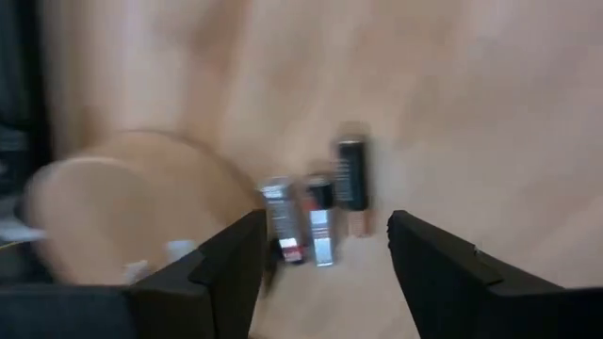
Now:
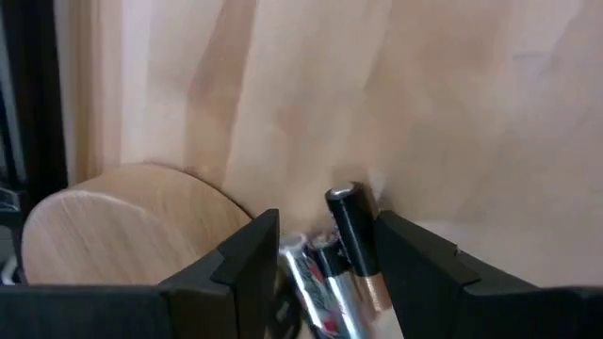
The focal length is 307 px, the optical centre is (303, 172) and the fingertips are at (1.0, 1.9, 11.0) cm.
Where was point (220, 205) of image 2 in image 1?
[216, 167]
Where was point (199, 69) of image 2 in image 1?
[200, 20]
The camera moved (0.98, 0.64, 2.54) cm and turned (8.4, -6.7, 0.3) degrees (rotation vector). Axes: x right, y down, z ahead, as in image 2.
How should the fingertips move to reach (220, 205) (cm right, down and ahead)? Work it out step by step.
In image 1: (216, 167)
Lens distortion: small
Corrected for the turn = (216, 167) rotated by (-8.4, 6.7, -0.3) degrees = (253, 212)
Parallax in x = 253 − 220 = 33 px
Pixels from centre = 253 − 303 = -50 px
Depth = (focal length × move right − pixels from centre × move ahead) / parallax = (307 × 0.98 − (-50) × 2.54) / 33 = (300.86 − (-127)) / 33 = 427.86 / 33 = 13.0 cm
Right of the camera = (x − centre x) × depth / focal length = (220 − 303) × 13.0 / 307 = -3.5 cm
Down from the camera = (y − centre y) × depth / focal length = (205 − 172) × 13.0 / 307 = 1.4 cm
Offset = (right, down, depth) − fingertips = (-3.5, 1.4, 13.0) − (1.0, 1.9, 11.0) = (-4.5, -0.5, 2.0) cm
Between the fingers? no
